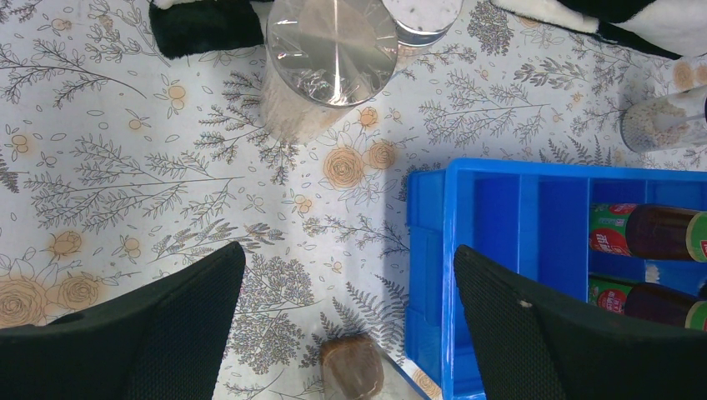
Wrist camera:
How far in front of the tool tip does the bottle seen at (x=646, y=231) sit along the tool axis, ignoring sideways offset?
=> About 0.103 m along the axis.
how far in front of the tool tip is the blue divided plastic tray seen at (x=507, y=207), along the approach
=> Around 0.133 m to go.
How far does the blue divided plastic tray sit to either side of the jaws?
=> Estimate: 0.146 m right.
